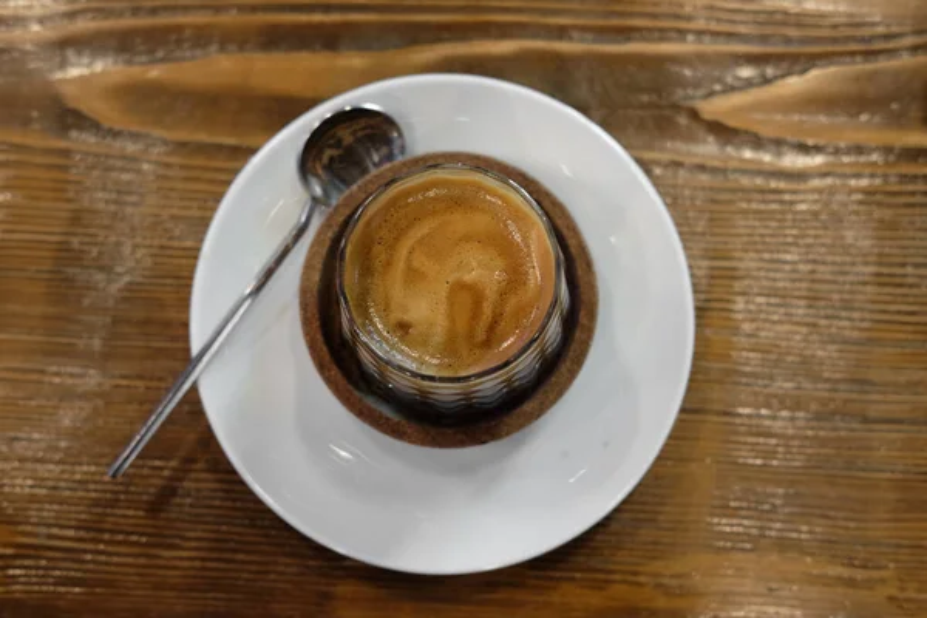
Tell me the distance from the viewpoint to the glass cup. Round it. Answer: 33 cm
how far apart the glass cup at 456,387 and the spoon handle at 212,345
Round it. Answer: 8 cm
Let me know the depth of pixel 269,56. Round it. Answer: 42 cm
